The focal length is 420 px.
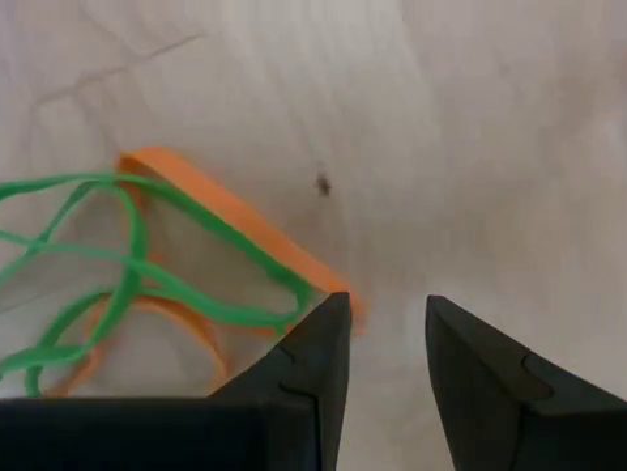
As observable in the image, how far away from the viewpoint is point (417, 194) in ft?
0.372

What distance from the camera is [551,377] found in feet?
0.204

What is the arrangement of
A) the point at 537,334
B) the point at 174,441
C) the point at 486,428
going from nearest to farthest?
1. the point at 174,441
2. the point at 486,428
3. the point at 537,334

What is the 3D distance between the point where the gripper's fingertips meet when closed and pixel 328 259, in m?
0.023

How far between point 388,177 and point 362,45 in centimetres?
3.4

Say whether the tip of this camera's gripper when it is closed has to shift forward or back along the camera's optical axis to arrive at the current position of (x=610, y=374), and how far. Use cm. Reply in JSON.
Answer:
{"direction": "forward", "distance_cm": 1.9}

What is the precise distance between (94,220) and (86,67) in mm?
38

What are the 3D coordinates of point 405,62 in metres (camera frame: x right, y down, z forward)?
(0.023, -0.044, 0.106)

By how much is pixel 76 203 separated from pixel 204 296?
0.040m

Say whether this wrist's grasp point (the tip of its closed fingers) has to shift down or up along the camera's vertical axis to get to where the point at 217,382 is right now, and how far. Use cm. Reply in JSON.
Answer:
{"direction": "down", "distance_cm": 2.4}

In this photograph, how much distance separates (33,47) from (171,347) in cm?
8.2

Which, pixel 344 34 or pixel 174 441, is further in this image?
pixel 344 34

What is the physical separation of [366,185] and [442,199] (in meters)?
0.021

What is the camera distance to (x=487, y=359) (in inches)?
2.70

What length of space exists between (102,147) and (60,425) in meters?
0.090

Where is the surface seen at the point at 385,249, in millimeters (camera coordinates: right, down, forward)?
(20, 4, 117)

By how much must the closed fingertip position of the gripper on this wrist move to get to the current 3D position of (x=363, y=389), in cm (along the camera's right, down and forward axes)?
(-0.5, 2.8, 2.0)

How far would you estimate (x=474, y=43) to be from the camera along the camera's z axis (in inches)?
4.10

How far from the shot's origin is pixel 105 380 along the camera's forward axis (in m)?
0.125

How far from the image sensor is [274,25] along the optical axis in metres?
0.104

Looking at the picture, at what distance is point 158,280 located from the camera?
0.116 m

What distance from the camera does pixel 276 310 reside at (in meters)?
0.121

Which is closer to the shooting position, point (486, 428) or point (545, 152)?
point (486, 428)

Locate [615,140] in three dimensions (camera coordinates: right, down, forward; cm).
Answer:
(8.3, -2.6, 10.9)

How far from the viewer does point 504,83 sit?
106 millimetres

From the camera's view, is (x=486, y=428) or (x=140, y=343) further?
(x=140, y=343)

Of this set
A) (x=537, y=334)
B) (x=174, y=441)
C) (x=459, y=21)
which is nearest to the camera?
(x=174, y=441)
